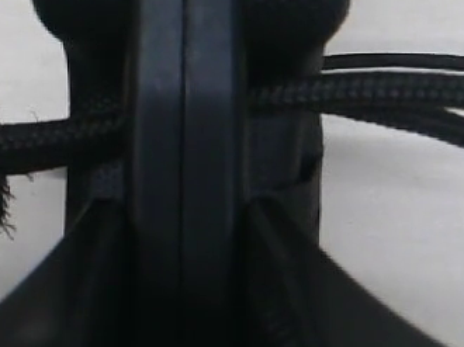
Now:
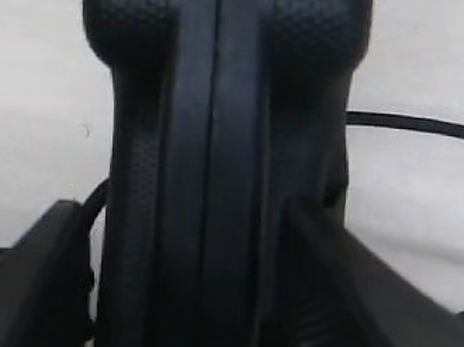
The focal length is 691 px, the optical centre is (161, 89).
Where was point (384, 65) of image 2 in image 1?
hidden
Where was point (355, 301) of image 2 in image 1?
on the gripper
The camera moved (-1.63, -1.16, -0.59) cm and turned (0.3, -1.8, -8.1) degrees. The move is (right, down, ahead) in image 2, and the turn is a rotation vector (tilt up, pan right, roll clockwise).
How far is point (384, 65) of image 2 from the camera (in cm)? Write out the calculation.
Same point in image 1: hidden, so can't triangulate
Depth by eye: about 33.3 cm
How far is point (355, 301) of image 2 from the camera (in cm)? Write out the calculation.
Same point in image 1: it moves with the camera, so can't triangulate
Depth by eye: about 8.2 cm
